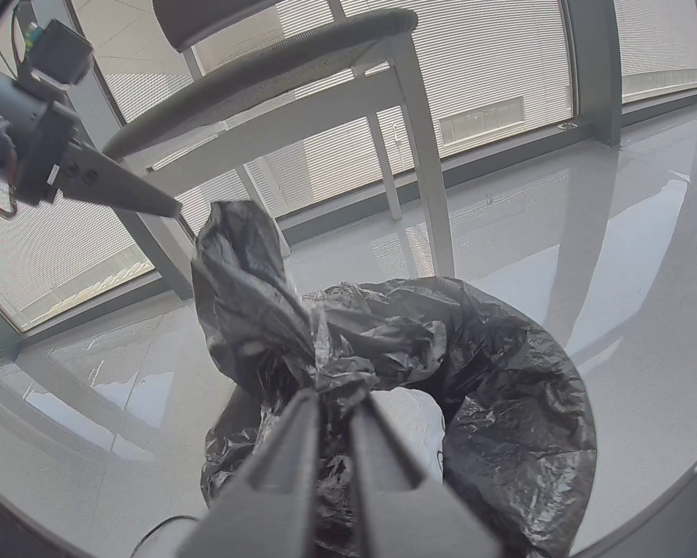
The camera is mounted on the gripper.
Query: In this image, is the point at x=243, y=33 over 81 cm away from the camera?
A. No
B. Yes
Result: A
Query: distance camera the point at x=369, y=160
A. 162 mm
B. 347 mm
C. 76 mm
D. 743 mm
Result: D
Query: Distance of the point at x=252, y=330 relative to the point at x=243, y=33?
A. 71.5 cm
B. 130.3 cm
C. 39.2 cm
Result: A
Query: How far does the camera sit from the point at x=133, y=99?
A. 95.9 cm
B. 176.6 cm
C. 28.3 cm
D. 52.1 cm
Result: D
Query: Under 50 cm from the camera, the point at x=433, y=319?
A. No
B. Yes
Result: B
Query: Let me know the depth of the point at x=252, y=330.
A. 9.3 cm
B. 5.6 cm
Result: A
